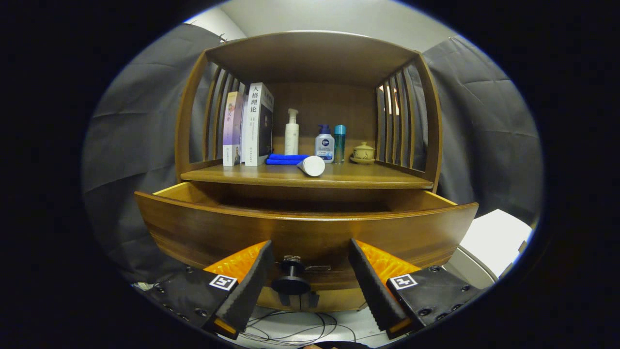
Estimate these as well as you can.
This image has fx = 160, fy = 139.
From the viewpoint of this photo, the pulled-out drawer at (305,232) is 0.139m away.
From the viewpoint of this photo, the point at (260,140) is 0.399m away.
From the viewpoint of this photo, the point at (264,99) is 0.380m away.
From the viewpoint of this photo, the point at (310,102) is 0.539m away.
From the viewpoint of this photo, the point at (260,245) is 0.128m away.
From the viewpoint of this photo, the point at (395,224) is 0.140m away.
